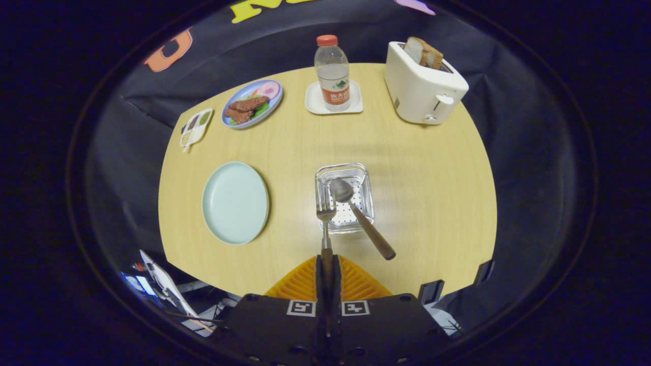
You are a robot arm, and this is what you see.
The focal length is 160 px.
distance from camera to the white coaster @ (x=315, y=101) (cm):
36.2
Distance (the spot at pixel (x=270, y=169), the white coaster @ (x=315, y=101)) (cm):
22.3
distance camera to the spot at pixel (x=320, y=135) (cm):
34.9
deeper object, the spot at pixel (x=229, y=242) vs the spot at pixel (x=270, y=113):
spot at pixel (x=270, y=113)
